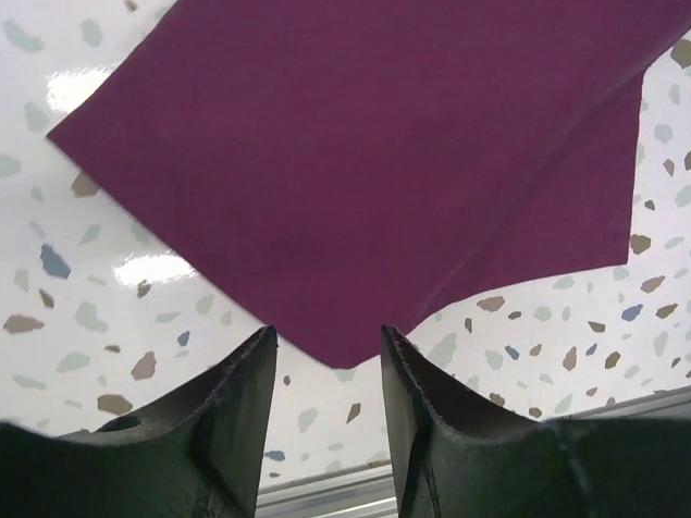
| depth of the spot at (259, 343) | 12.3 cm |
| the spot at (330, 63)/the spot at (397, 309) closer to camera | the spot at (330, 63) |
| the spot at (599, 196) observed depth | 28.8 cm |
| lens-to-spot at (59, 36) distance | 21.2 cm |
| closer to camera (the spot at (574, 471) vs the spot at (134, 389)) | the spot at (574, 471) |
